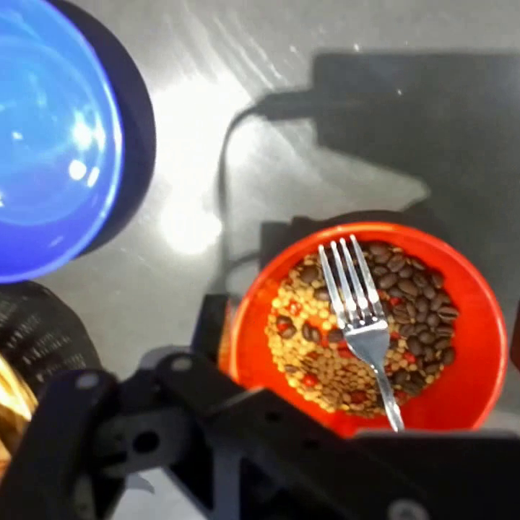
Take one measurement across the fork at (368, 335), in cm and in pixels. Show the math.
Real size ≈ 2.4 cm
Edge pixels: (346, 342), (388, 329)
Size in pixels = sqrt((388 - 346)^2 + (342 - 329)^2) = 44 px
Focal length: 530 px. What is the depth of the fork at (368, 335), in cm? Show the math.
Depth = focal length * real size / size in pixels = 530 * 2.4 / 44 = 28.9 cm
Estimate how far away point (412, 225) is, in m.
0.30
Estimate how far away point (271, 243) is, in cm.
30.1
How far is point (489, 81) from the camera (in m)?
0.28
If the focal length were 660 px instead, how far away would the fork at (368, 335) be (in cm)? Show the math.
Depth = focal length * real size / size in pixels = 660 * 2.4 / 44 = 36.0 cm
